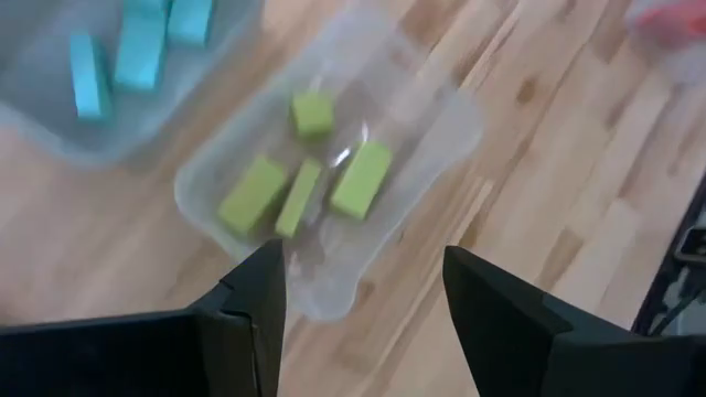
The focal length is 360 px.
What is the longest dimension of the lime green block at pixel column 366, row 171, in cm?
roughly 6.5 cm
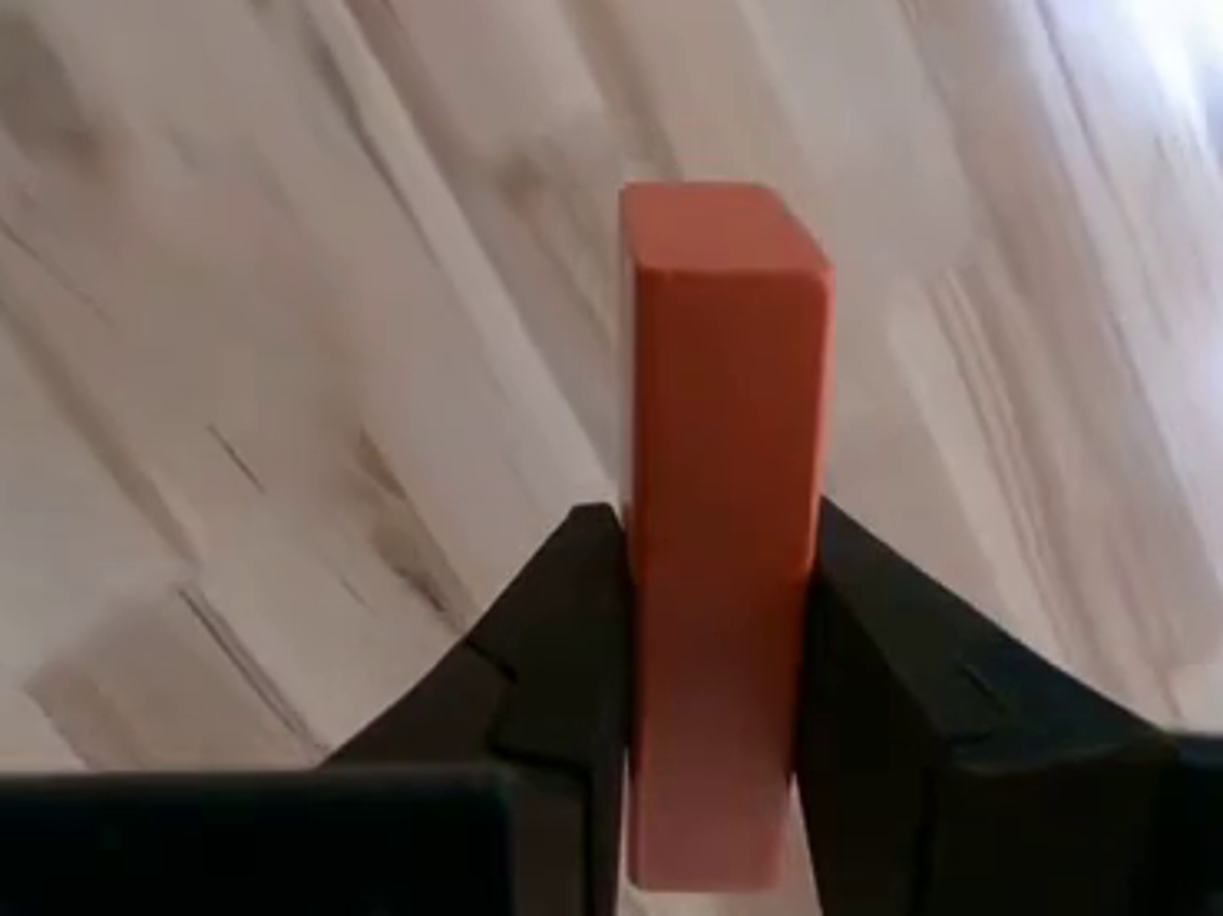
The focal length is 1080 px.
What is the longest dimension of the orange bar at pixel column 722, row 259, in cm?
roughly 6.3 cm
